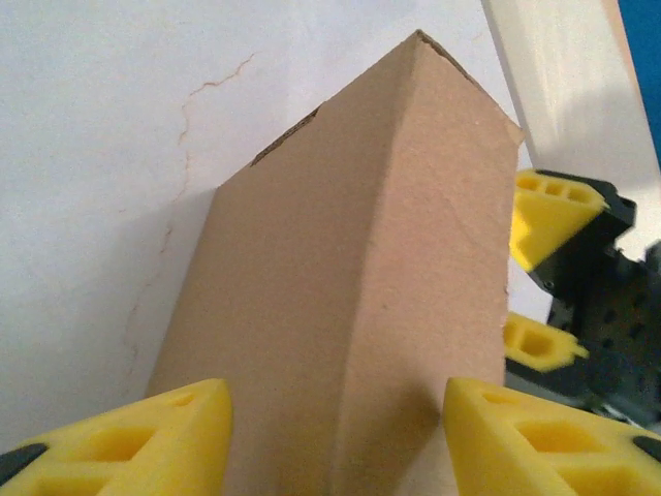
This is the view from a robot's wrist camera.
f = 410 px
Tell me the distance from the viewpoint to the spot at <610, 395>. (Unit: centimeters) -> Its depth is about 13.2 centimeters.
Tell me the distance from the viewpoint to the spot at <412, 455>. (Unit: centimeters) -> Its depth is about 9.0 centimeters.
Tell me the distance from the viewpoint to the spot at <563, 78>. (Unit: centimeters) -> Its depth is about 56.2 centimeters.
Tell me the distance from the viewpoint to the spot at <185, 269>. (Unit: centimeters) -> Its depth is about 22.1 centimeters.
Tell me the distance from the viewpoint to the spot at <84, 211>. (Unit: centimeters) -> Its depth is about 19.2 centimeters.
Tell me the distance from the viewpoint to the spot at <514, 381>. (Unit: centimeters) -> Its depth is about 14.0 centimeters.
